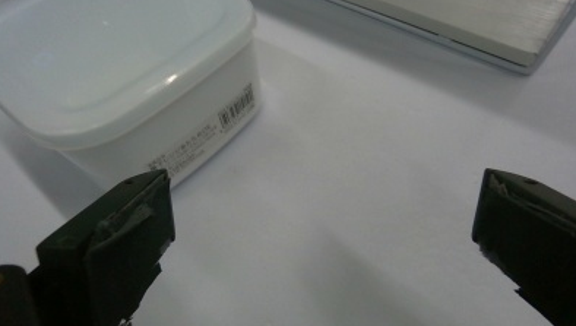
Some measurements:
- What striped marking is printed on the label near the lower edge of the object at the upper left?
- A barcode
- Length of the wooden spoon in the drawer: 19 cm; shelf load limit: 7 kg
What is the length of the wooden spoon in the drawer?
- 19 cm
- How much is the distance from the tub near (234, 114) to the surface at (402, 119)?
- 9.9 centimeters
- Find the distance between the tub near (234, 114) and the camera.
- 17.5 centimeters
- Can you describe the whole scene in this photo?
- A white plastic container with a lid stands on a plain white surface at the upper left, and part of a flat, pale rectangular object shows at the upper right. Two dark gripper fingers with worn-looking covering reach in from the lower left and lower right. The space between the fingers is empty apart from soft shadows.
